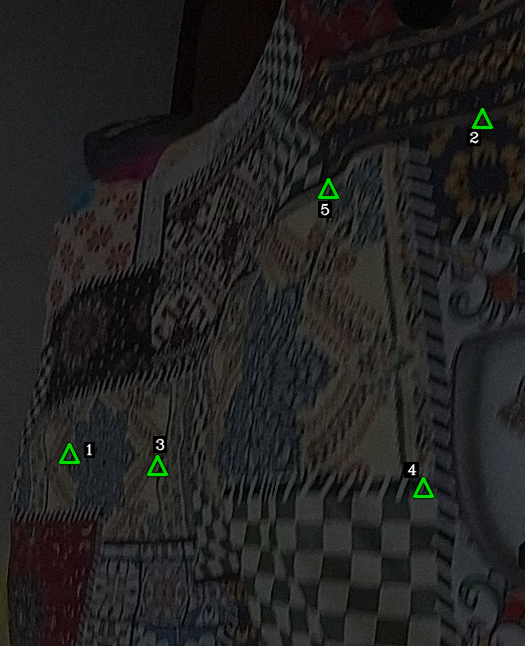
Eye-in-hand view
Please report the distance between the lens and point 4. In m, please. About 0.263 m
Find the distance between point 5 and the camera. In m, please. About 0.357 m
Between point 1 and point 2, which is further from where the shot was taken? Point 1
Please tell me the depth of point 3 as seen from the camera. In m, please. About 0.598 m
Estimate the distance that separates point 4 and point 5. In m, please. About 0.183 m
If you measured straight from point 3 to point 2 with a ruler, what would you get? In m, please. About 0.448 m
